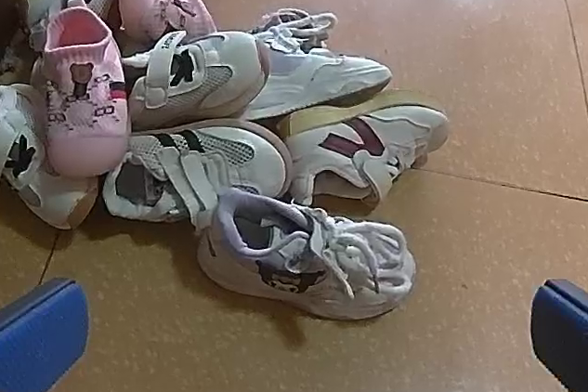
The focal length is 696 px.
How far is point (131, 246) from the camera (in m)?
0.546
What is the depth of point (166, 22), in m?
0.592
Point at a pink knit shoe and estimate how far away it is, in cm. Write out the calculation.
Position in the image: (82, 95)
Edge pixels: (43, 95), (124, 85)
Apparent size = √((124 - 43)² + (95 - 85)²) = 82 px
True size ≈ 6.2 cm
Depth = focal length × true size / apparent size = 696 × 6.2 / 82 = 52.6 cm
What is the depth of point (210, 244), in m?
0.510
